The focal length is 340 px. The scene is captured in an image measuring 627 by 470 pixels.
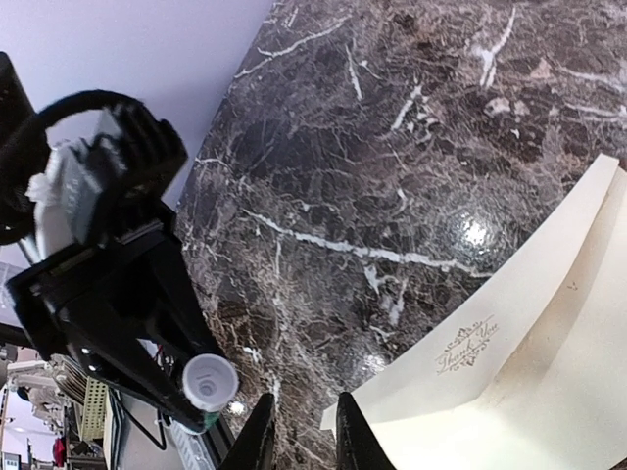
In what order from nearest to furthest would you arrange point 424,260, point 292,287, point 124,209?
point 124,209 < point 424,260 < point 292,287

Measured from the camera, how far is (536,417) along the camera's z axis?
0.356 feet

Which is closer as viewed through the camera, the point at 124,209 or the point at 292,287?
the point at 124,209

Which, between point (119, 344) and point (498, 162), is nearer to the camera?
point (119, 344)

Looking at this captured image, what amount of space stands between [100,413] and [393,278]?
2.817 ft

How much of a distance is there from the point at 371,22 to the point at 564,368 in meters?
0.317

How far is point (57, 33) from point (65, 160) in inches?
22.27

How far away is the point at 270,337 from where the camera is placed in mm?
270

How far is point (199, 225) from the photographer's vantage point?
1.505ft

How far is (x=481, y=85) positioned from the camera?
173 mm

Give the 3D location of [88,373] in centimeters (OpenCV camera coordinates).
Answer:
(-11.3, 7.2, 14.1)

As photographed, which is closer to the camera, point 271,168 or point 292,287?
point 292,287

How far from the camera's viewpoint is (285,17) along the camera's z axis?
44.9 centimetres

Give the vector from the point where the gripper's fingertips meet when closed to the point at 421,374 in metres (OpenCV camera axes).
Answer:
(0.058, 0.017, 0.058)

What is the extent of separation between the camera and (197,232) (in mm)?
460

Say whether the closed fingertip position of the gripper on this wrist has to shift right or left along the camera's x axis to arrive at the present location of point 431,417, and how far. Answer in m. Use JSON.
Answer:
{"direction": "right", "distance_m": 0.065}

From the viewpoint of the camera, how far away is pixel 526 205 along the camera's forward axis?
0.141m

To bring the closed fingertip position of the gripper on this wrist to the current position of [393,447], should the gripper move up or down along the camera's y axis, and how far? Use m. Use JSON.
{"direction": "down", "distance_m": 0.067}

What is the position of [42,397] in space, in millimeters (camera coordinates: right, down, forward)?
(-2597, 1602, 2361)

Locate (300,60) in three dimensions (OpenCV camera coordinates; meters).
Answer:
(-0.005, -0.208, 0.361)

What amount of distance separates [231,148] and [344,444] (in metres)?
0.425

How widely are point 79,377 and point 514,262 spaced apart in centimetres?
90.3

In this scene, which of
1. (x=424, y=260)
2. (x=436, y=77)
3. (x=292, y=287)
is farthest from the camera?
(x=292, y=287)

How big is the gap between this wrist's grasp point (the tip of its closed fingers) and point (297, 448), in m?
0.157

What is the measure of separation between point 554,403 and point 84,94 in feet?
0.684

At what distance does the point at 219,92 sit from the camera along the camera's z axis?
22.10 inches

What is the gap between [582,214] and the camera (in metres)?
0.116
